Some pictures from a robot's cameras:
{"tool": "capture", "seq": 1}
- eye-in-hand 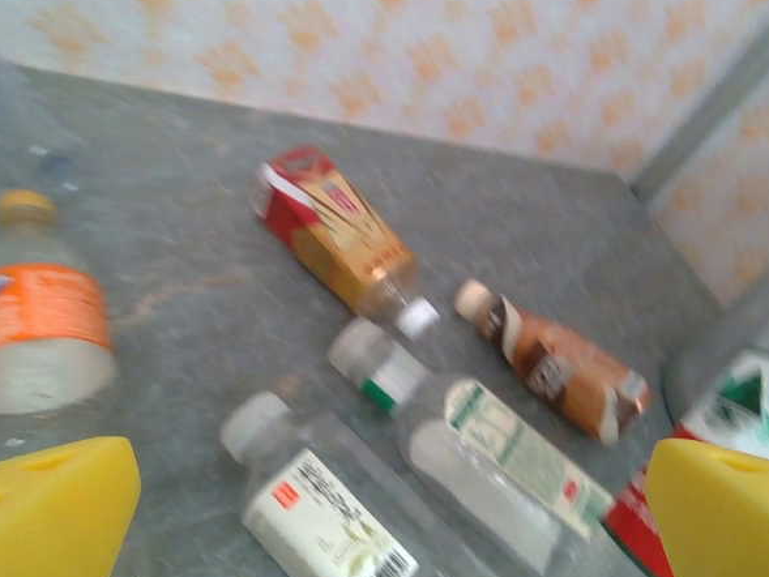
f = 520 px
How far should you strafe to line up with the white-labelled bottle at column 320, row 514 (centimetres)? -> left 3.5 cm
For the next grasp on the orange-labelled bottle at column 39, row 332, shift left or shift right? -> left
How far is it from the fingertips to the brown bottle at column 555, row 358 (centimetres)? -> 32.7 cm
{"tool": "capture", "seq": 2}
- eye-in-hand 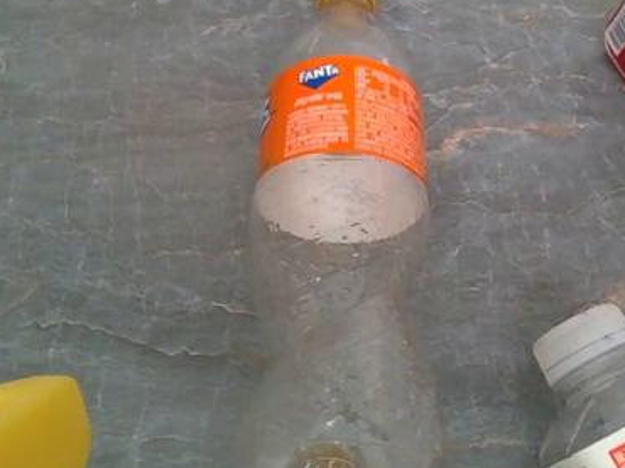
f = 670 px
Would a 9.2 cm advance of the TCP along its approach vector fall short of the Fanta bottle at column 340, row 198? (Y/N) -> Y
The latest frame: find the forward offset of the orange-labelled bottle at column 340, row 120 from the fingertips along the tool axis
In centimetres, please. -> 16.4 cm
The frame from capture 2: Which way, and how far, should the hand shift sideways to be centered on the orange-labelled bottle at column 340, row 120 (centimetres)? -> left 2.9 cm
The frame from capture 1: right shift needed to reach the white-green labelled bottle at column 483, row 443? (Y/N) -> Y
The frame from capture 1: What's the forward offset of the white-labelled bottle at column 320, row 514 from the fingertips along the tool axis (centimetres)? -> 10.7 cm
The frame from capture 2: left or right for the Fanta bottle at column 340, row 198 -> left
